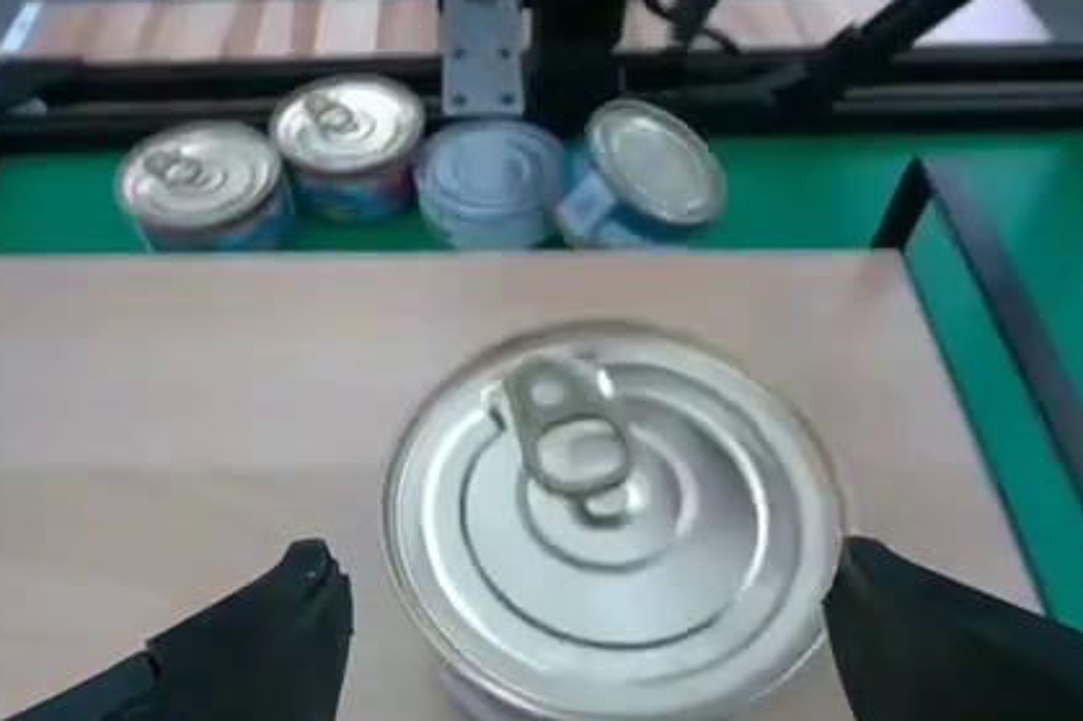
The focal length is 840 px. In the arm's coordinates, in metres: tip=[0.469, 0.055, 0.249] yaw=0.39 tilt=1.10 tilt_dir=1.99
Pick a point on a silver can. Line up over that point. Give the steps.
Silver can: pixel (608, 549)
Going straight down, the gripper lands at: (583, 706)
Offset right in the image ≈ 0.006 m
Offset up in the image ≈ 0.028 m
Image right, in the arm's axes = (cos(yaw), sin(yaw)) = (cos(0.39), sin(0.39)) = (0.925, 0.380)
Image up, in the arm's axes = (-sin(yaw), cos(yaw)) = (-0.380, 0.925)
Move = offset right × image right + offset up × image up = 0.006 × (0.925, 0.380) + 0.028 × (-0.380, 0.925) = (-0.005, 0.028) m
Target = tip + move = (0.469, 0.055) + (-0.005, 0.028) = (0.464, 0.083) m
Distance to move = √((-0.005)² + 0.028²) = 0.028 m
Lined up already (within 0.02 m)? 0.028 ≥ 0.02, so no
